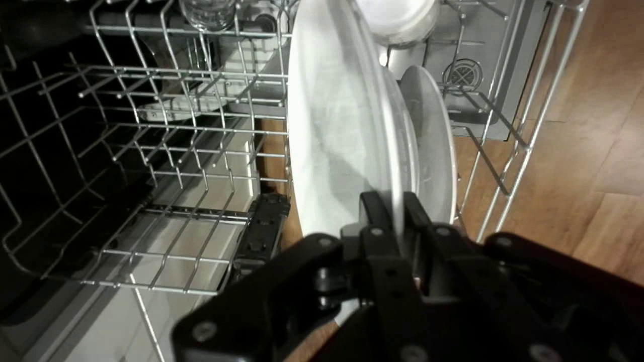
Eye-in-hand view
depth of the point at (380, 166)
6.2 inches
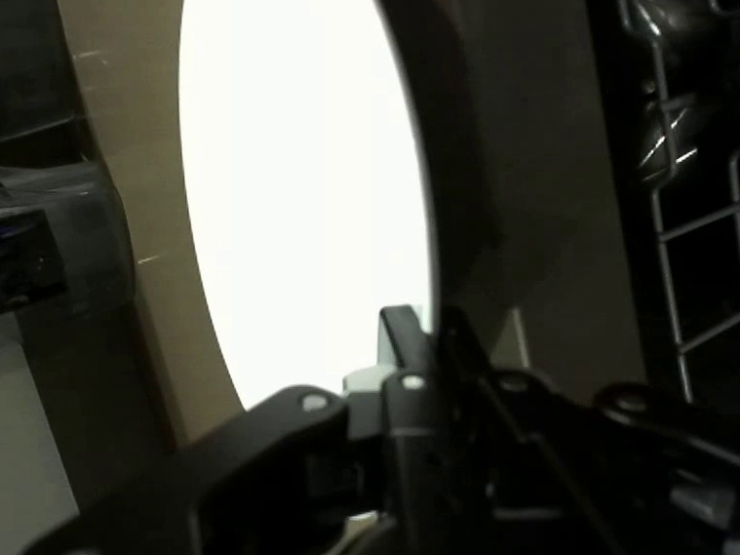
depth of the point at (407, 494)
3.6 inches
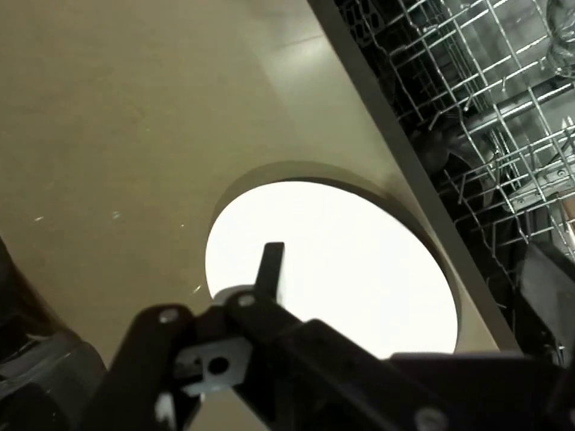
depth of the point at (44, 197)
18.1 inches
